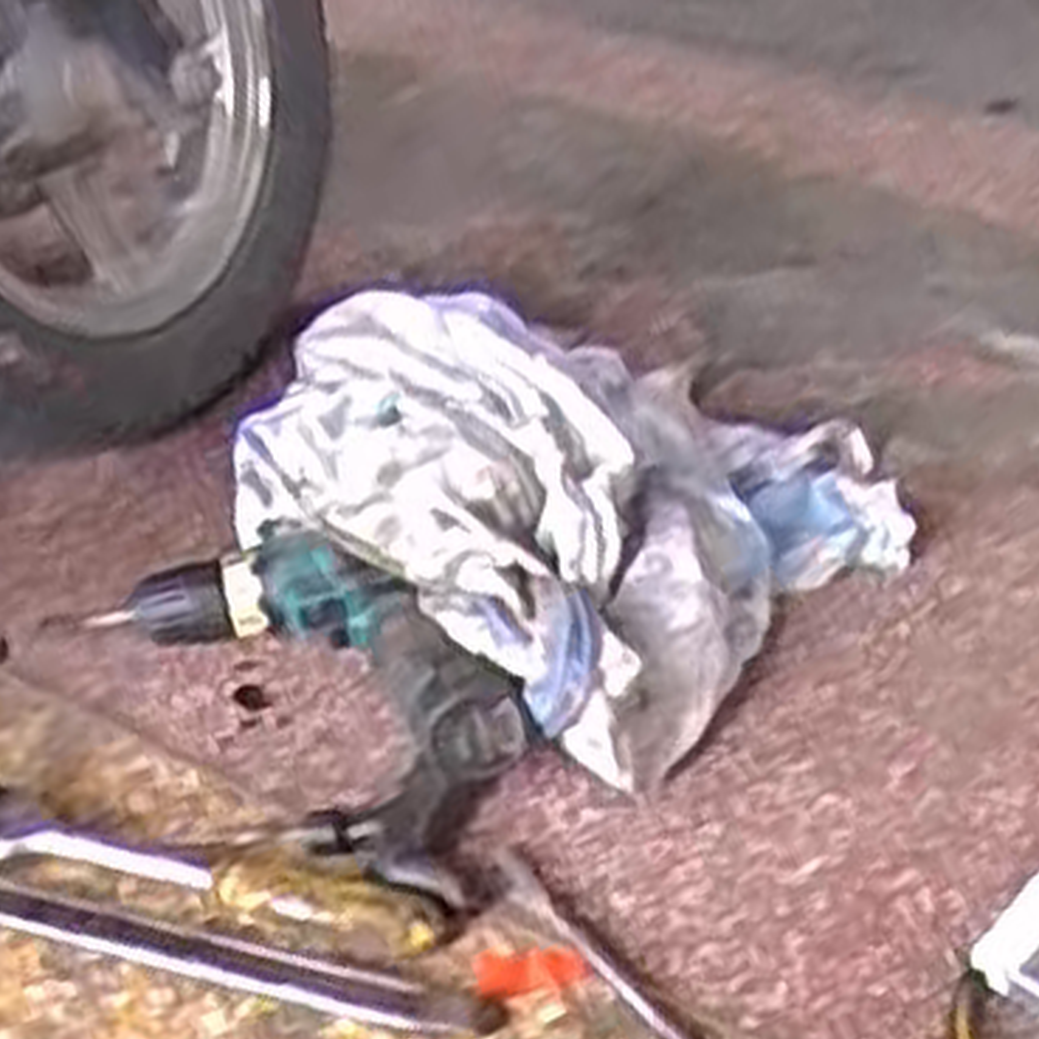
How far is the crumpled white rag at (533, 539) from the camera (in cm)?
95.4
